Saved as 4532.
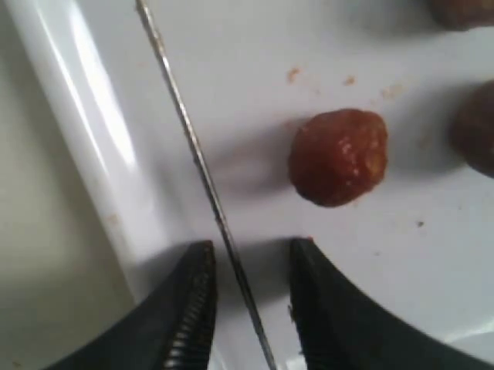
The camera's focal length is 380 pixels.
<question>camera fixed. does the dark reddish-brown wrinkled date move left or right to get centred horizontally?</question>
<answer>left</answer>
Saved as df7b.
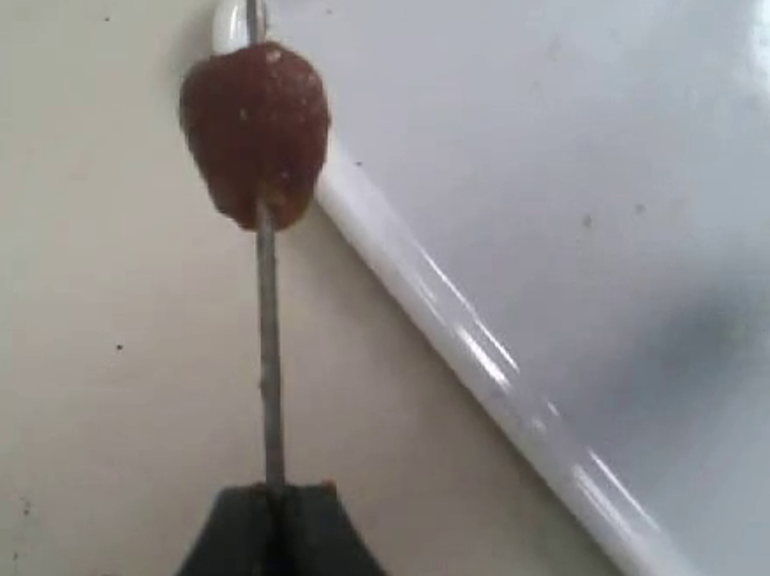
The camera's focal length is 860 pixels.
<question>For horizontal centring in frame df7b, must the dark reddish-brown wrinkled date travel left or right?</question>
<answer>right</answer>
